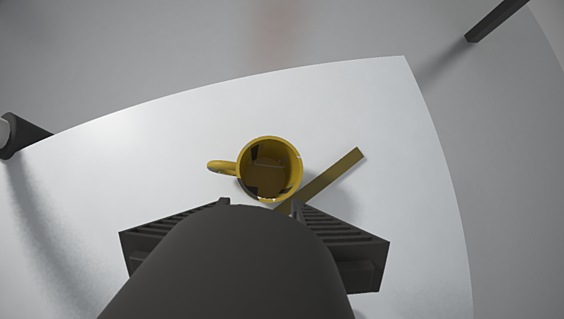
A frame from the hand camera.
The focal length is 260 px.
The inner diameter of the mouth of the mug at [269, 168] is 6.4 cm.
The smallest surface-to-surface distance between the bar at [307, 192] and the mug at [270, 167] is 1.0 cm.
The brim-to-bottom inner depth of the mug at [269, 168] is 7.3 cm.
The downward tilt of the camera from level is 76°.
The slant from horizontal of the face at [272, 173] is 0°.
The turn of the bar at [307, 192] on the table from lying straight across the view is 36°.
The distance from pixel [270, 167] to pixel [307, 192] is 6.0 cm.
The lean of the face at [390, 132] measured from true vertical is 90°.
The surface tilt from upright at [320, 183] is 90°.
